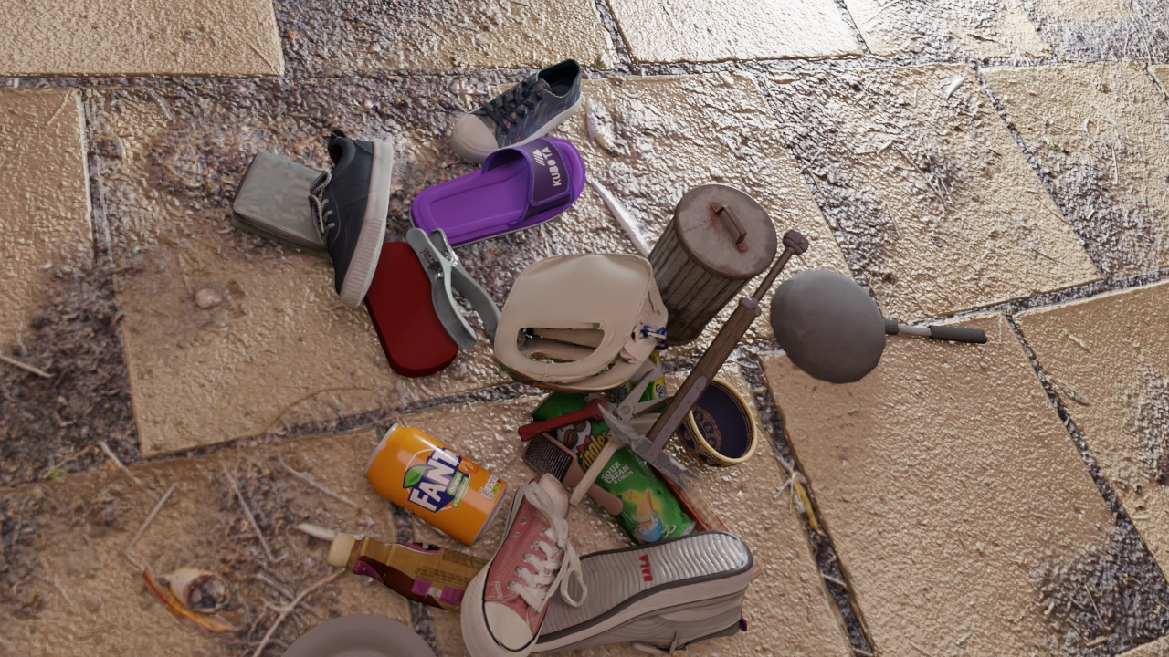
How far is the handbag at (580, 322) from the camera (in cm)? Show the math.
Opposite edges: (498, 323), (667, 322)
True size across the line of sight ≈ 19.8 cm
Size in pixels = sqrt((667 - 498)^2 + (323 - 322)^2) = 169 px
Focal length ≈ 840 px
Depth = focal length * true size / size in pixels = 840 * 19.8 / 169 = 98.4 cm
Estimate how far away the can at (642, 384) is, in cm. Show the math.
Opposite edges: (657, 333), (630, 424)
True size across the line of sight ≈ 11.7 cm
Size in pixels = sqrt((657 - 630)^2 + (424 - 333)^2) = 95 px
Depth = focal length * true size / size in pixels = 840 * 11.7 / 95 = 103.5 cm
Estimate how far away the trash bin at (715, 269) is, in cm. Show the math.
Opposite edges: (666, 340), (776, 232)
True size across the line of sight ≈ 19.4 cm
Size in pixels = sqrt((776 - 666)^2 + (340 - 232)^2) = 154 px
Depth = focal length * true size / size in pixels = 840 * 19.4 / 154 = 105.8 cm
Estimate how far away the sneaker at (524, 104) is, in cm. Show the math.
Opposite edges: (455, 153), (581, 76)
True size across the line of sight ≈ 20.7 cm
Size in pixels = sqrt((581 - 455)^2 + (153 - 76)^2) = 148 px
Depth = focal length * true size / size in pixels = 840 * 20.7 / 148 = 117.5 cm
